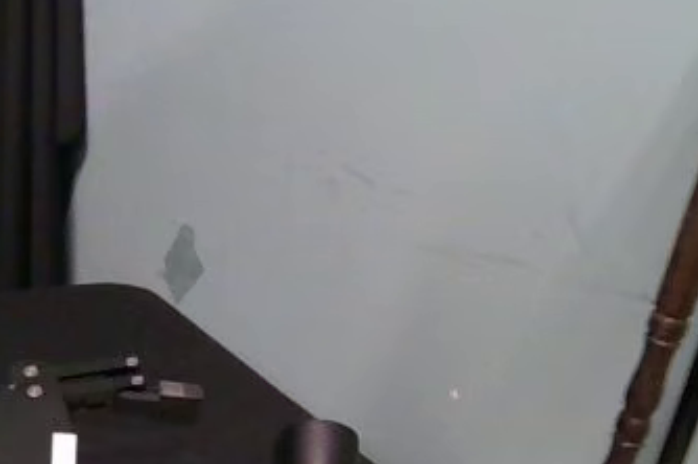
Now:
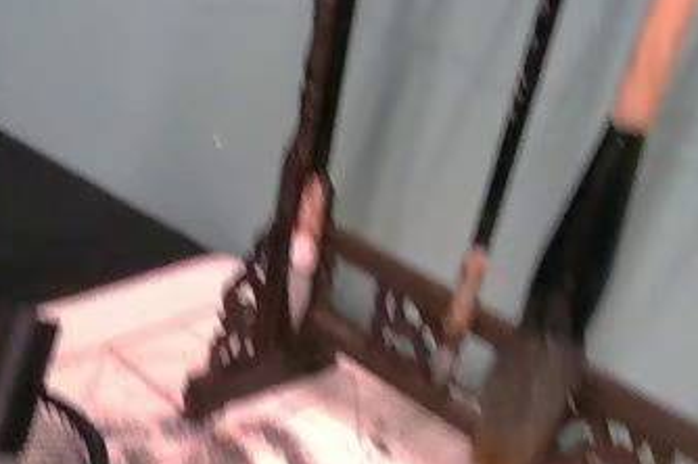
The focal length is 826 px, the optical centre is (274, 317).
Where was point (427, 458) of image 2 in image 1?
out of view
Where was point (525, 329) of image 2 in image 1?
out of view
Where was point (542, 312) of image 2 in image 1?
out of view
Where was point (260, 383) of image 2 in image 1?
out of view
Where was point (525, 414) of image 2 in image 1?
out of view
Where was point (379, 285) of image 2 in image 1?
out of view
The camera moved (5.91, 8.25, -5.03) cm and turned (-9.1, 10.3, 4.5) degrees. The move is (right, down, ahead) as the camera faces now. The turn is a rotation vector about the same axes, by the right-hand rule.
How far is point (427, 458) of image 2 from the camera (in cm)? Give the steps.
Same point in image 1: out of view, so can't triangulate
Depth by eye ≈ 41.7 cm
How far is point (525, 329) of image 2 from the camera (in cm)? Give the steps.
Same point in image 1: out of view, so can't triangulate
Depth by eye ≈ 29.2 cm
